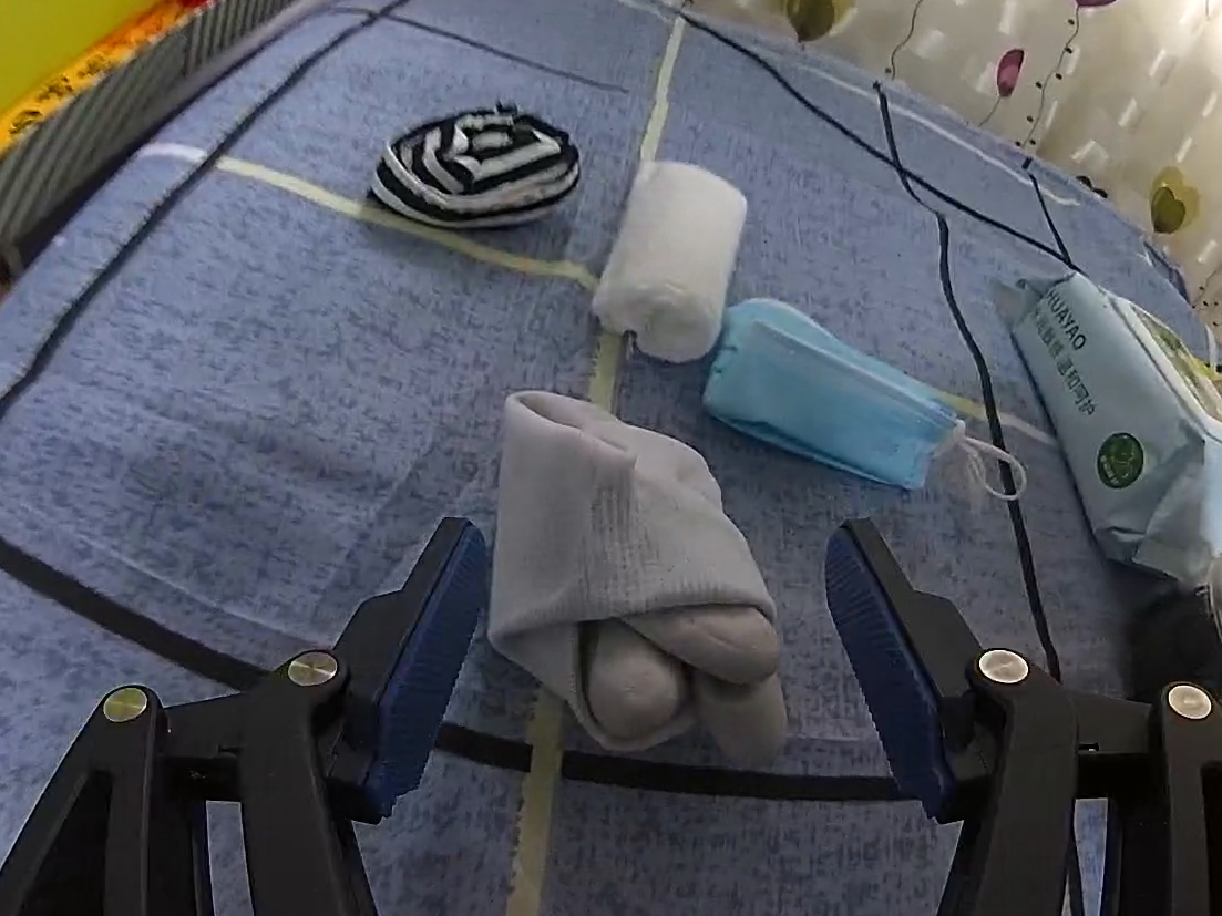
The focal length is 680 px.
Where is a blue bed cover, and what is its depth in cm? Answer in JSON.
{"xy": [213, 390], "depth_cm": 15.3}
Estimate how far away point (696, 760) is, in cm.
14.0
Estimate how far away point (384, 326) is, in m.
0.190
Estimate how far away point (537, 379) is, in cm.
20.0
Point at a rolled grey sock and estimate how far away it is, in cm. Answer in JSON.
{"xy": [645, 569], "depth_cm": 12.6}
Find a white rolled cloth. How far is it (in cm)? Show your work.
Location: (673, 257)
Edge pixels: (614, 241), (730, 282)
Span in the image = sqrt((730 - 614)^2 + (282 - 241)^2) = 123 px
Actual span: about 4.3 cm
Depth = focal length * actual span / span in the image = 680 * 4.3 / 123 = 23.8 cm
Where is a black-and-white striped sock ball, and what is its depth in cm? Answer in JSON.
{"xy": [479, 163], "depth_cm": 22.7}
